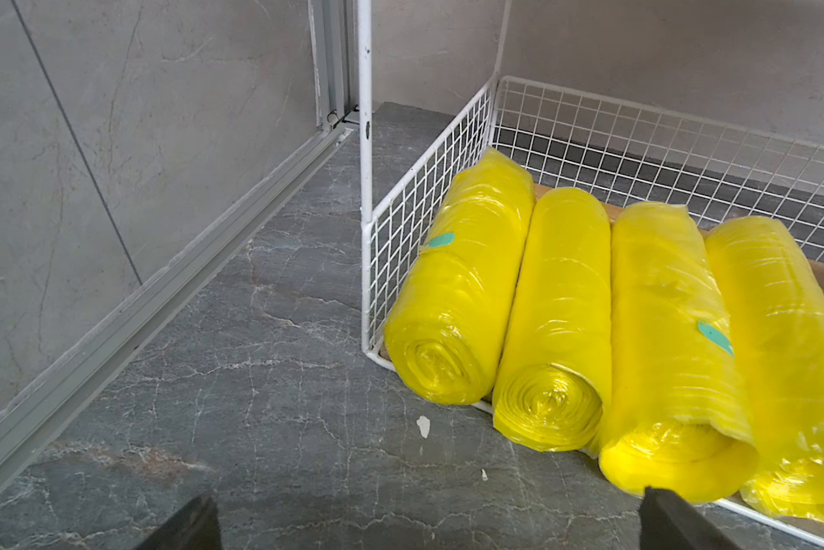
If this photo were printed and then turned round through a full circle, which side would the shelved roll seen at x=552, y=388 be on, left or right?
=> right
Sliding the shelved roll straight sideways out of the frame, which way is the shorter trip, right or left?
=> right
